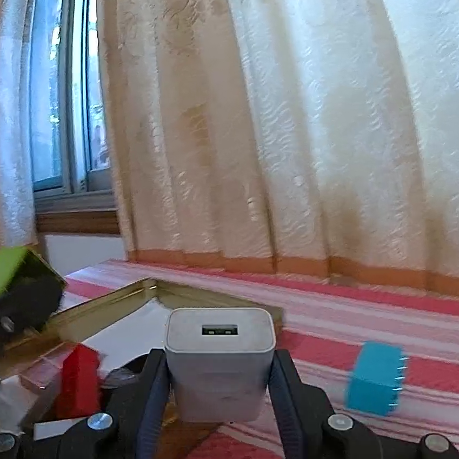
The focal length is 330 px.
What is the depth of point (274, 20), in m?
0.39
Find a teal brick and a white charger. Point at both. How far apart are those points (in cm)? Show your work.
Teal brick: at (379, 367), depth ≈ 23.9 cm
White charger: at (217, 350), depth ≈ 10.6 cm
Gap across the image ≈ 14.1 cm
Depth gap = 23.9 - 10.6 = 13.3 cm
Distance = √(gap across the image² + depth gap²) = √(14.1² + 13.3²) = 19.4 cm
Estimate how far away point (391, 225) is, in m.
0.42
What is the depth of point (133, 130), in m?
0.58
